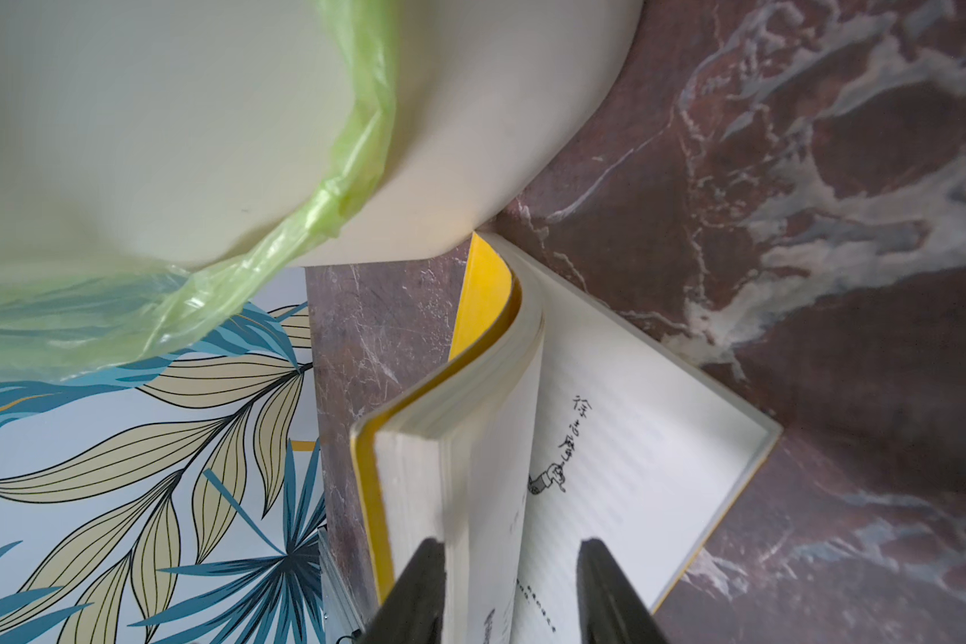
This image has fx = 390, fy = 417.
How much farther forward along the tool axis is the book than the fingertips, in cm? Answer: approximately 7.0 cm
What forward distance along the tool axis separates the fingertips from the page at 650,445, in cm? Answer: approximately 4.4 cm
Does the extended centerline of the gripper come within 4.9 cm of the book? Answer: yes
So if I just push forward from here, do I pass within 2.8 cm of the page at 650,445? Answer: no
